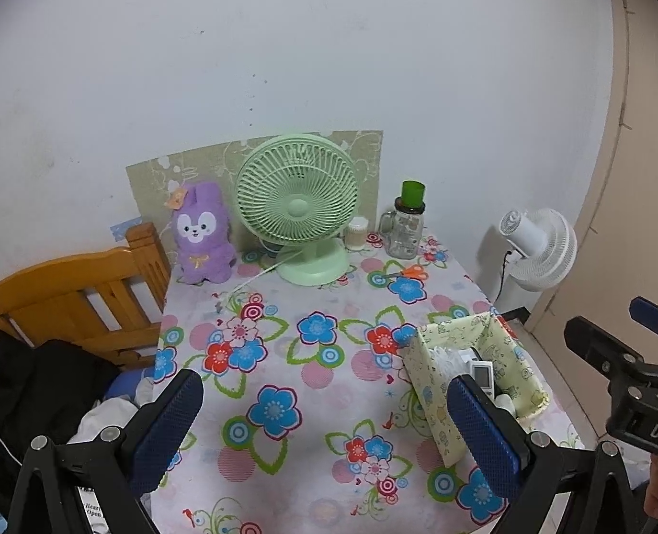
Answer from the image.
straight-line distance the surface at [250, 102] to the surface at [415, 230]: 46.4 centimetres
relative depth the surface at [302, 172] wrt the surface at [442, 435]: 10.2 centimetres
real distance the surface at [442, 435] to the surface at [359, 122]: 63.5 centimetres
